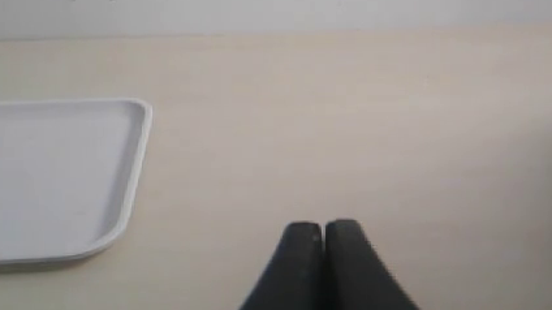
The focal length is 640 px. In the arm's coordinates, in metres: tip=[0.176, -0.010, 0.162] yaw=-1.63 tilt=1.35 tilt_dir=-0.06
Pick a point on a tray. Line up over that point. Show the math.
Tray: at (7, 181)
Where the gripper would land: below the picture
Offset right in the picture: about -0.205 m
Offset up in the picture: about 0.266 m
Picture right, in the arm's axes = (cos(yaw), sin(yaw)) = (cos(-1.63), sin(-1.63)) = (-0.059, -0.998)
Picture up, in the arm's axes = (-sin(yaw), cos(yaw)) = (0.998, -0.059)
Move = offset right * picture right + offset up * picture up = -0.205 * (-0.059, -0.998) + 0.266 * (0.998, -0.059) = (0.278, 0.189) m
Target = tip + move = (0.176, -0.010) + (0.278, 0.189) = (0.454, 0.179) m
Length of the move = sqrt(0.278^2 + 0.189^2) = 0.336 m
Lined up before the move (within 0.02 m)? 0.336 >= 0.02, so no
